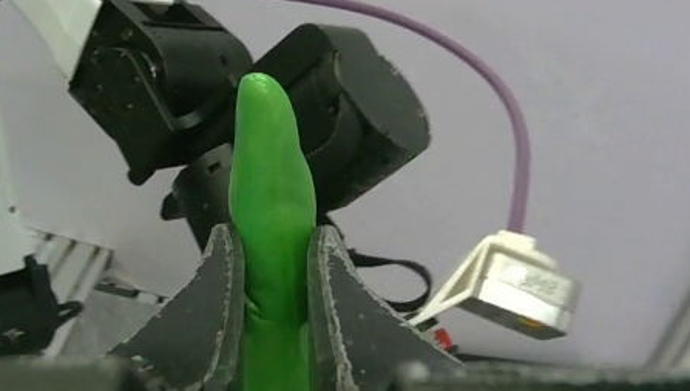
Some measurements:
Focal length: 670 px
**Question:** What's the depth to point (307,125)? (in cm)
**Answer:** 26.0

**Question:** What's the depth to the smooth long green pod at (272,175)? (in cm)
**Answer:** 12.7

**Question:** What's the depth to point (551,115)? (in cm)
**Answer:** 77.2

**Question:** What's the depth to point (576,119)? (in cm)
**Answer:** 77.7

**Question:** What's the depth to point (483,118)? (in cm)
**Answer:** 76.8

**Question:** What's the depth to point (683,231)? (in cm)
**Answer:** 85.0

